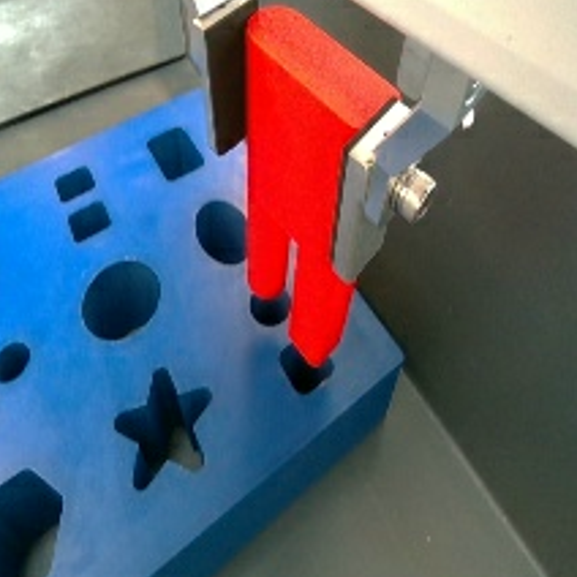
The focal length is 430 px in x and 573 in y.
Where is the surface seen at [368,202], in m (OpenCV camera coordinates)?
(0.021, -0.017, 0.112)

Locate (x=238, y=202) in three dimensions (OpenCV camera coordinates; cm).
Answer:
(-3.2, -4.1, 27.0)

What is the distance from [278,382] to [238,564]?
0.074 meters

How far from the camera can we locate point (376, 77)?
118 millimetres

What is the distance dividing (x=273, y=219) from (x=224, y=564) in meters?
0.139

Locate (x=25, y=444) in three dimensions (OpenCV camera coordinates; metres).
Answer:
(-0.121, 0.054, 0.191)

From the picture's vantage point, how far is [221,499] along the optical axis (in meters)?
0.183

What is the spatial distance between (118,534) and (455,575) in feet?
0.533

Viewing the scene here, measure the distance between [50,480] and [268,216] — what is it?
0.130 m

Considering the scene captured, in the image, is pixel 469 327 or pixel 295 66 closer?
pixel 295 66

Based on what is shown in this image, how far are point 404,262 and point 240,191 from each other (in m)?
0.108

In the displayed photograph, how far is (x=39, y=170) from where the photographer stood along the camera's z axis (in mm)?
282

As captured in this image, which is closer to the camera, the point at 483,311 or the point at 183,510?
the point at 183,510

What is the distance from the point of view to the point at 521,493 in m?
0.222

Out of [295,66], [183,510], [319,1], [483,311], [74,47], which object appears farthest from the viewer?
[74,47]

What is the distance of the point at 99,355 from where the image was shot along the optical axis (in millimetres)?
214

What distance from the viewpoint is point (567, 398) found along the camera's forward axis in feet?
0.646

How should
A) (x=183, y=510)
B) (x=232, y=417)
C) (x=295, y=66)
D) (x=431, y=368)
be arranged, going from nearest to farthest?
(x=295, y=66) → (x=183, y=510) → (x=232, y=417) → (x=431, y=368)

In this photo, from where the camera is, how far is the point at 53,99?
398 mm

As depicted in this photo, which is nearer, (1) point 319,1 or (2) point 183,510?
(2) point 183,510

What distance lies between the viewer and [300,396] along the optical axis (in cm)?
20.7

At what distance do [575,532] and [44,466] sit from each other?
0.243m

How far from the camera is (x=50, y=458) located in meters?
0.188
